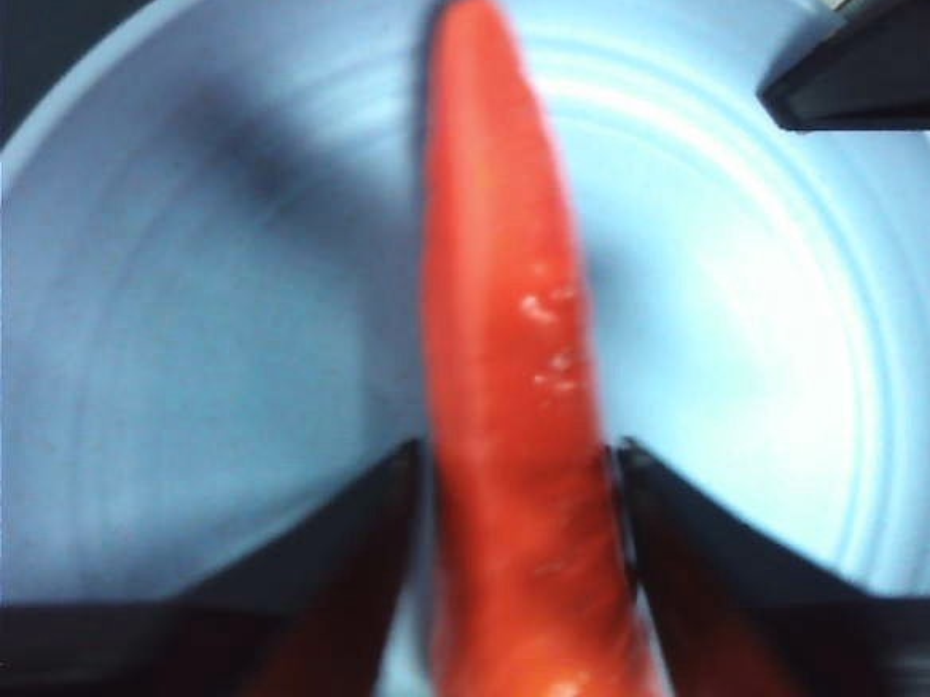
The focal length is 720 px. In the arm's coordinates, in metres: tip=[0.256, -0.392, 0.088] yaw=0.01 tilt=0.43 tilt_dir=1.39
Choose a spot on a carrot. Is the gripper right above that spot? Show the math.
Carrot: pixel (510, 349)
Where the gripper would land: (521, 462)
Gap right in the picture ≈ -0.003 m
Gap up in the picture ≈ 0.021 m
Picture right, in the arm's axes = (cos(yaw), sin(yaw)) = (cos(0.01), sin(0.01)) = (1.000, 0.010)
Picture up, in the arm's axes = (-sin(yaw), cos(yaw)) = (-0.010, 1.000)
Move = gap right · picture right + gap up · picture up = -0.003 · (1.000, 0.010) + 0.021 · (-0.010, 1.000) = (-0.003, 0.021) m
Target = tip + move = (0.256, -0.392) + (-0.003, 0.021) = (0.253, -0.371) m
Length of the move = √((-0.003)² + 0.021²) = 0.021 m
Lined up (within 0.02 m)? 0.021 ≥ 0.02, so no
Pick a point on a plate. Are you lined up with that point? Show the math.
Plate: pixel (191, 333)
Where the gripper would land: (521, 462)
Gap right in the picture ≈ -0.061 m
Gap up in the picture ≈ 0.025 m
Picture right, in the arm's axes = (cos(yaw), sin(yaw)) = (cos(0.01), sin(0.01)) = (1.000, 0.010)
Picture up, in the arm's axes = (-sin(yaw), cos(yaw)) = (-0.010, 1.000)
Move = gap right · picture right + gap up · picture up = -0.061 · (1.000, 0.010) + 0.025 · (-0.010, 1.000) = (-0.061, 0.024) m
Target = tip + move = (0.256, -0.392) + (-0.061, 0.024) = (0.195, -0.368) m
Length of the move = √((-0.061)² + 0.024²) = 0.066 m
Lined up (within 0.02 m)? 0.066 ≥ 0.02, so no
